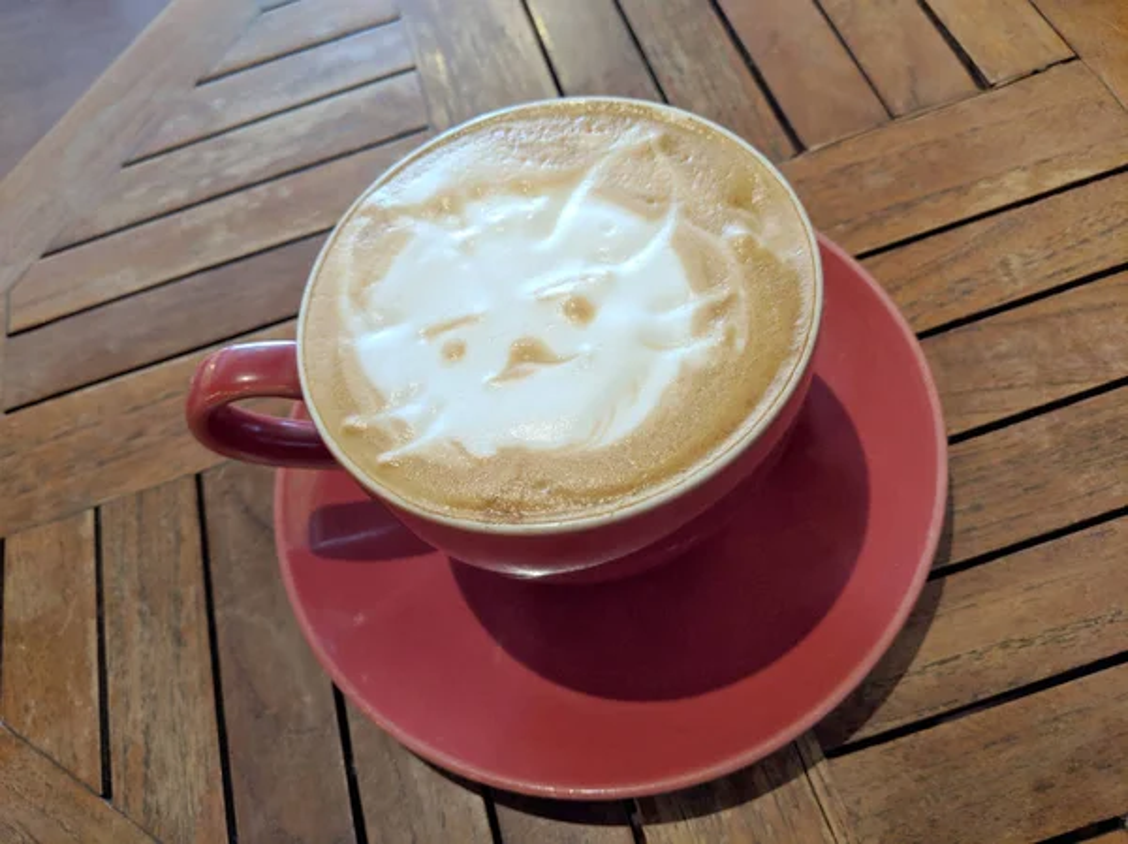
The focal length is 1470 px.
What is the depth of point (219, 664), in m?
0.367
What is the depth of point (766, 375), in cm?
29.9
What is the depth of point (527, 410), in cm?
30.4
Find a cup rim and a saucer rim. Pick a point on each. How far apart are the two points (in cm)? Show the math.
Cup rim: pixel (643, 502), depth ≈ 28.7 cm
Saucer rim: pixel (747, 752), depth ≈ 30.8 cm
Offset in the image plane ≈ 5.8 cm
Depth offset = 30.8 - 28.7 = 2.1 cm
Straight-line distance = √(offset in the image plane² + depth offset²) = √(5.8² + 2.1²) = 6.2 cm
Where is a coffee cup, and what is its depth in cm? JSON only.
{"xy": [542, 335], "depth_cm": 31.1}
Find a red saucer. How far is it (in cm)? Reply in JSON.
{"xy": [664, 625], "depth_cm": 33.5}
